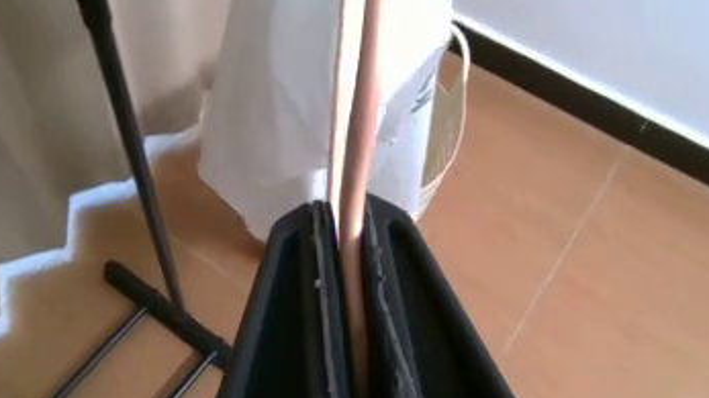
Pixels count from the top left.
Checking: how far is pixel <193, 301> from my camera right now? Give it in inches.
51.3 in
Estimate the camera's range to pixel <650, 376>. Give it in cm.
132.9 cm
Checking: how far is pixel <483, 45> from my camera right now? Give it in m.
1.703 m
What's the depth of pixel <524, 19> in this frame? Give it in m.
1.602 m
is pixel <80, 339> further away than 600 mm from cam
yes
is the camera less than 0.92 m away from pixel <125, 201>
no
